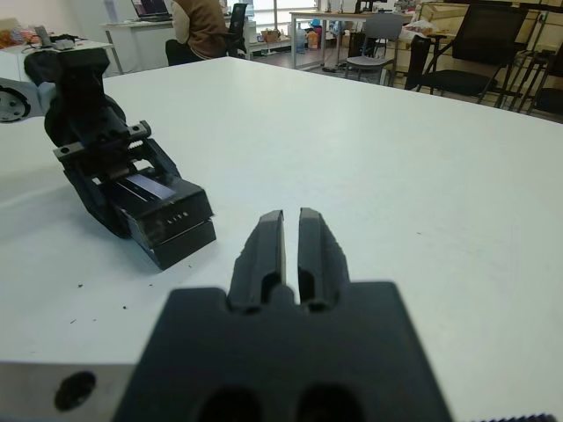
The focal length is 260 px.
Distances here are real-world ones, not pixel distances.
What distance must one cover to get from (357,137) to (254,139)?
0.14m

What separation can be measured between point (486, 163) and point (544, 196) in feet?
0.23

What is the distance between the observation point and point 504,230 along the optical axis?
8.03 inches

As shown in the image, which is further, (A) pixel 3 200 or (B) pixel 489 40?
(B) pixel 489 40

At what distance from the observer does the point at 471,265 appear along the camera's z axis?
0.18 m

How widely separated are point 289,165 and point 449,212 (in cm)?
16.4

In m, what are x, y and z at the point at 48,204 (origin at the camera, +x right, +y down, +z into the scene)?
(-0.234, -0.021, 0.249)

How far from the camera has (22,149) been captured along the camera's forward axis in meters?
0.35

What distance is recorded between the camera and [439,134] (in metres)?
0.36

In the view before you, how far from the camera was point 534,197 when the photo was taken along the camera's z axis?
241mm

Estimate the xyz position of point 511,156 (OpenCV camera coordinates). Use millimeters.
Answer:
(266, -84, 311)

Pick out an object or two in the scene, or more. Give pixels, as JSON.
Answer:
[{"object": "box", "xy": [180, 239]}]

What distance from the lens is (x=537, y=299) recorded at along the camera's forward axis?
157 mm

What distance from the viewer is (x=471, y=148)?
1.074ft

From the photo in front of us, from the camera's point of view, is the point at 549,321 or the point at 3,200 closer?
the point at 549,321

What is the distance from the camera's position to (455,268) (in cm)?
17.6

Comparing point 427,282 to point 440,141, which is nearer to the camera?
point 427,282

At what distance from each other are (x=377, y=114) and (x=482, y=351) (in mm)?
394
